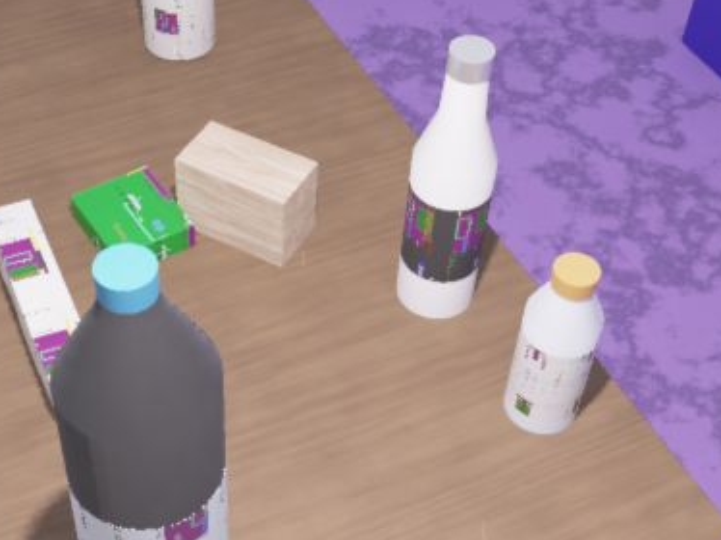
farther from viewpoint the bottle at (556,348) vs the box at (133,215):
box
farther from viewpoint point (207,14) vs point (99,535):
point (207,14)
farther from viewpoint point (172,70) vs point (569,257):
point (172,70)
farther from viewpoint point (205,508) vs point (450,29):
point (450,29)
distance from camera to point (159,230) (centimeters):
101.3
